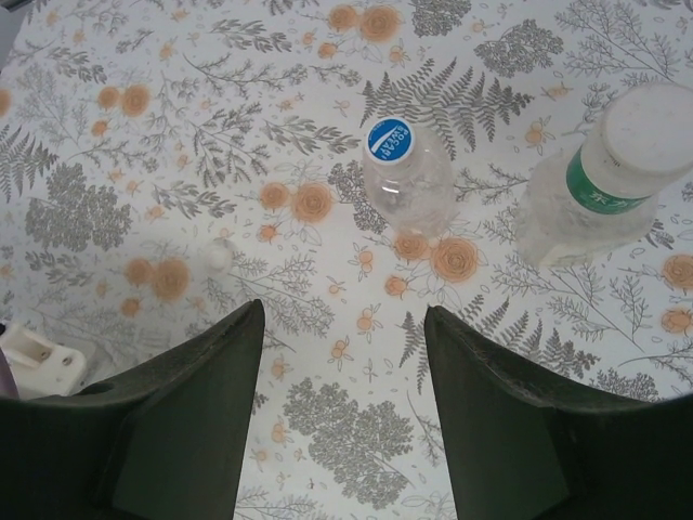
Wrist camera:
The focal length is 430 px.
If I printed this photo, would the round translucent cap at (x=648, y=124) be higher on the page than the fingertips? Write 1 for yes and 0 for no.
1

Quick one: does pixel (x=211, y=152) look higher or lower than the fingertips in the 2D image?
higher

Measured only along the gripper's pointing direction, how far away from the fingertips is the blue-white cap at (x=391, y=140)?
12.0 centimeters

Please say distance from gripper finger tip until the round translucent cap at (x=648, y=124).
14.0 centimeters

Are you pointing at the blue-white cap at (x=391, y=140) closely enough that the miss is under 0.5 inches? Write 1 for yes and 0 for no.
0

